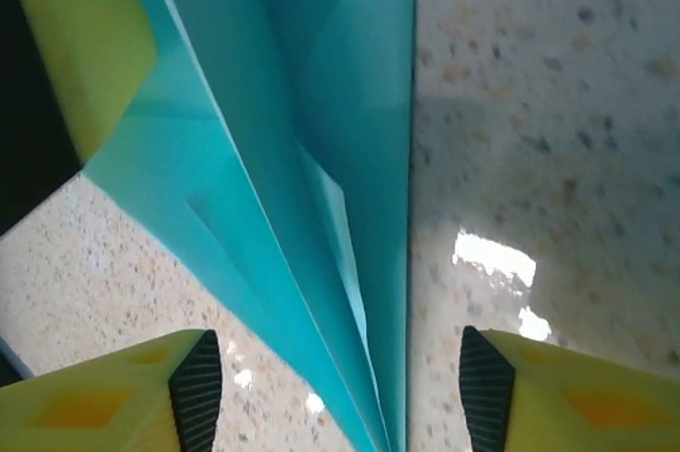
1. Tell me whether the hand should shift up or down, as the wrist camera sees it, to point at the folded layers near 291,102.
up
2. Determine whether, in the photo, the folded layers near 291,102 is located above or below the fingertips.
above
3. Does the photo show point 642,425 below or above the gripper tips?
below
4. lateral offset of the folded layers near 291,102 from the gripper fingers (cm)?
1.1 centimeters left
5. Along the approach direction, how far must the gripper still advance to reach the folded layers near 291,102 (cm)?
4.6 centimeters
